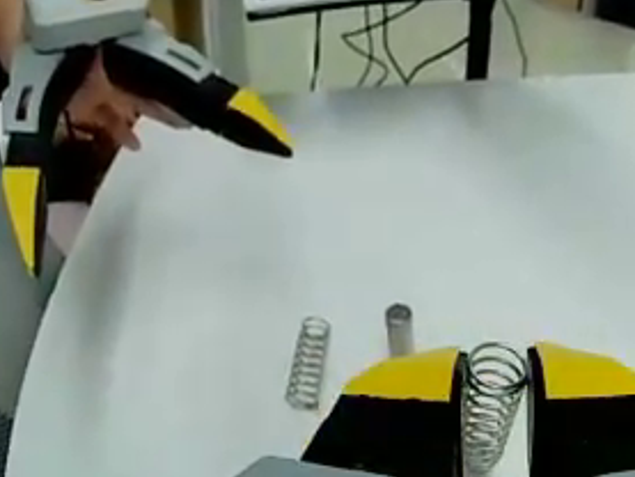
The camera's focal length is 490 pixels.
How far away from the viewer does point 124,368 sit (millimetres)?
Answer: The camera is 265 millimetres from point 124,368.
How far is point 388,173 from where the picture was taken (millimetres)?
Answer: 412 millimetres.
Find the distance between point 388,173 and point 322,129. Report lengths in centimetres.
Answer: They're about 11.6 centimetres apart.
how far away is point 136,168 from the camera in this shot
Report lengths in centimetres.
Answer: Depth: 45.4 centimetres.
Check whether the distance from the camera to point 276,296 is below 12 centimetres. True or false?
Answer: false
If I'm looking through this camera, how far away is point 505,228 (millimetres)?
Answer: I'd say 333 millimetres.
